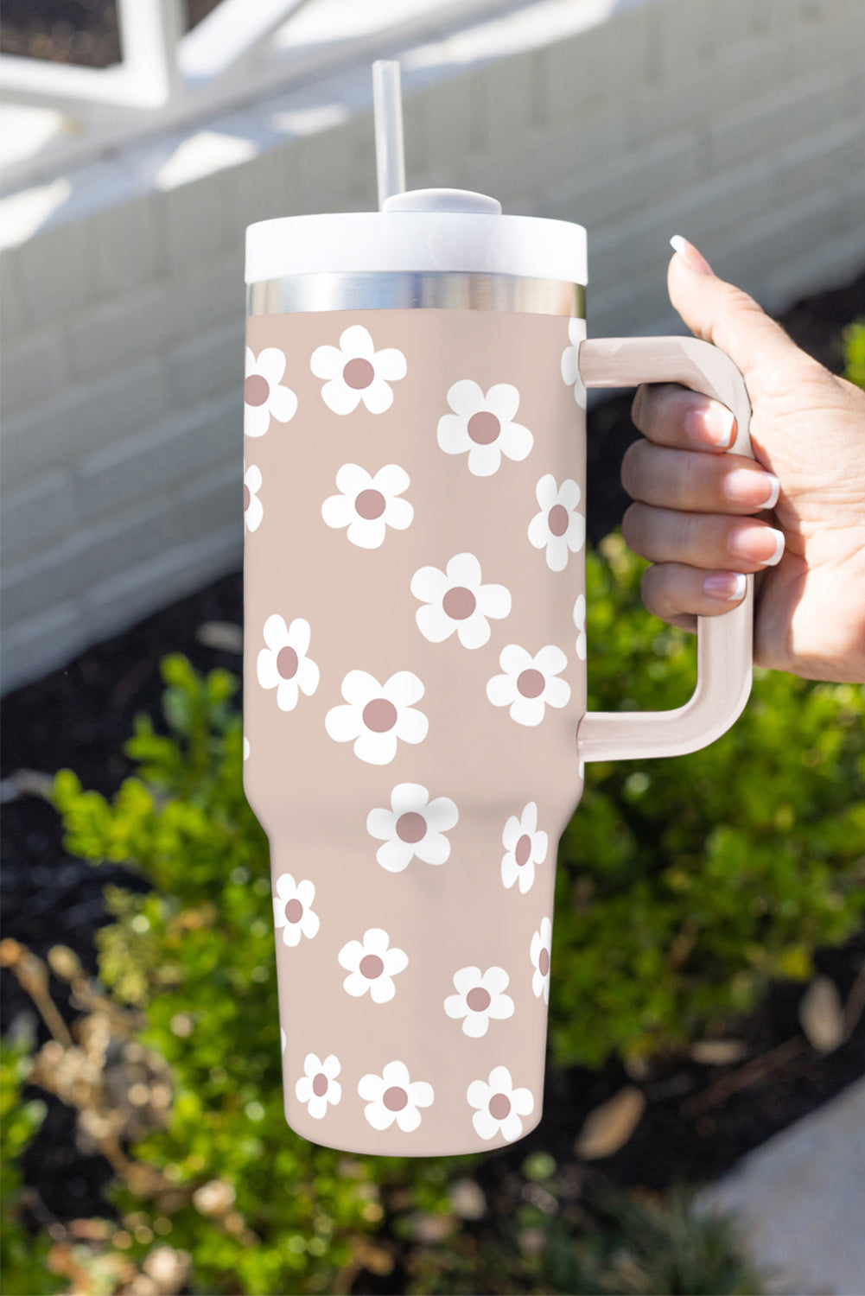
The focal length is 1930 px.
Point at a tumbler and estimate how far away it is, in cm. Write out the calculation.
Location: (432, 650)
Edge pixels: (419, 1155), (445, 189)
Size in the image = √((445 - 419)² + (1155 - 189)²) = 966 px
Actual size ≈ 27.7 cm
Depth = focal length · actual size / size in the image = 1930 · 27.7 / 966 = 55.3 cm
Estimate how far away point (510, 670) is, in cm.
55.4
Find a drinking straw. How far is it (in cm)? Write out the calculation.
Location: (388, 129)
Edge pixels: (380, 209), (384, 59)
Size in the image = √((384 - 380)² + (209 - 59)²) = 150 px
Actual size ≈ 4.4 cm
Depth = focal length · actual size / size in the image = 1930 · 4.4 / 150 = 56.6 cm
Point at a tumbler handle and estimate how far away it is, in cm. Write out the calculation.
Location: (709, 632)
Edge pixels: (675, 337), (683, 753)
Size in the image = √((683 - 675)² + (753 - 337)²) = 416 px
Actual size ≈ 12.5 cm
Depth = focal length · actual size / size in the image = 1930 · 12.5 / 416 = 58.0 cm
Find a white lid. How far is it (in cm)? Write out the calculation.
Location: (417, 241)
Edge pixels: (246, 241), (584, 238)
Size in the image = √((584 - 246)² + (241 - 238)²) = 338 px
Actual size ≈ 9.4 cm
Depth = focal length · actual size / size in the image = 1930 · 9.4 / 338 = 53.7 cm
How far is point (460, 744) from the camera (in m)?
0.552
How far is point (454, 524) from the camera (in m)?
0.542
